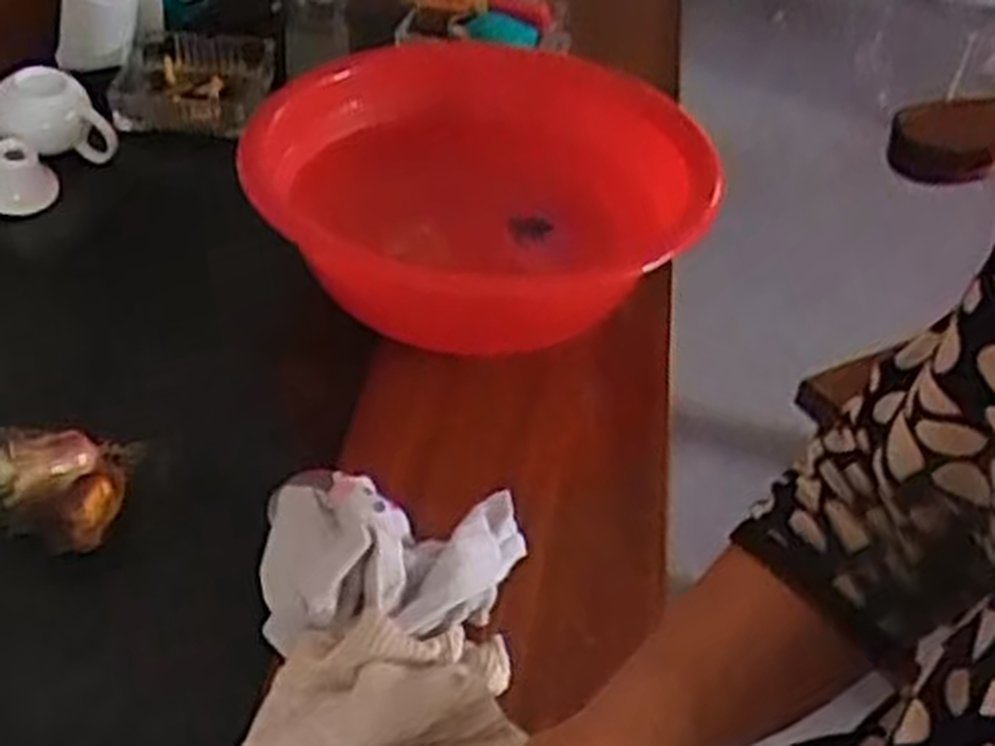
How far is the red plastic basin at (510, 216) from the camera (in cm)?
79.5
